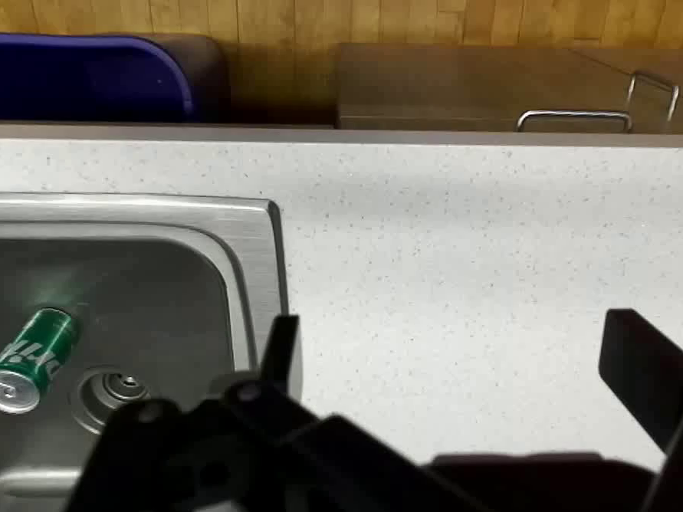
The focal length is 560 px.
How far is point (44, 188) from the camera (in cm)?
40.9
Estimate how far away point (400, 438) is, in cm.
53.8
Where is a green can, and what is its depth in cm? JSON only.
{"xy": [15, 384], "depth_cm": 53.0}
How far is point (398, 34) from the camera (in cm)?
116.9
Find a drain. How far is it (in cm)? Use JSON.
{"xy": [107, 389], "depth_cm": 71.6}
